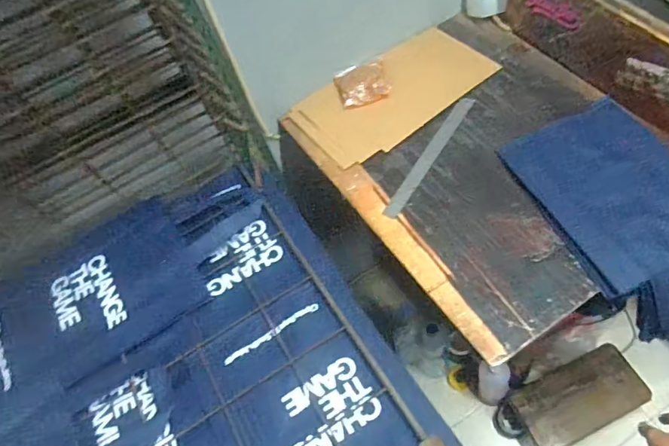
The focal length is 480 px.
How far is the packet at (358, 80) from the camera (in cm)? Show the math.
Edges: (337, 94), (387, 76)
Physical size ≈ 11.2 cm
Apparent size = √((387 - 337)² + (94 - 76)²) = 53 px
Distance from the camera = focal length × physical size / apparent size = 480 × 11.2 / 53 = 101.4 cm
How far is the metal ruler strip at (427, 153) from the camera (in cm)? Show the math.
Edges: (469, 98), (387, 216)
Physical size ≈ 27.9 cm
Apparent size = √((469 - 387)² + (216 - 98)²) = 144 px
Distance from the camera = focal length × physical size / apparent size = 480 × 27.9 / 144 = 93.0 cm
